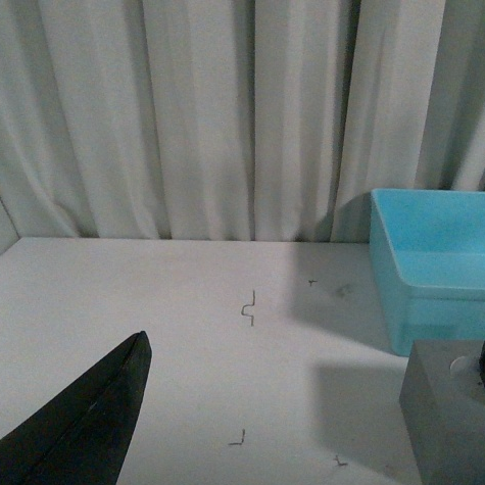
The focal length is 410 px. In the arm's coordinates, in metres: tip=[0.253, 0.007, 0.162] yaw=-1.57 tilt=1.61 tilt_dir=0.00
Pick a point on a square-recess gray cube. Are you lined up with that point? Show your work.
Square-recess gray cube: pixel (448, 454)
Going straight down, the gripper lands: below the image
Error right in the image ≈ 0.124 m
Error up in the image ≈ 0.109 m
Image right, in the arm's axes = (cos(yaw), sin(yaw)) = (cos(-1.57), sin(-1.57)) = (0.001, -1.000)
Image up, in the arm's axes = (-sin(yaw), cos(yaw)) = (1.000, 0.001)
Move = error right * image right + error up * image up = 0.124 * (0.001, -1.000) + 0.109 * (1.000, 0.001) = (0.109, -0.124) m
New position = tip + move = (0.253, 0.007) + (0.109, -0.124) = (0.362, -0.117) m
Distance to move = sqrt(0.109^2 + (-0.124)^2) = 0.165 m
Lined up (within 0.02 m)? 0.165 >= 0.02, so no
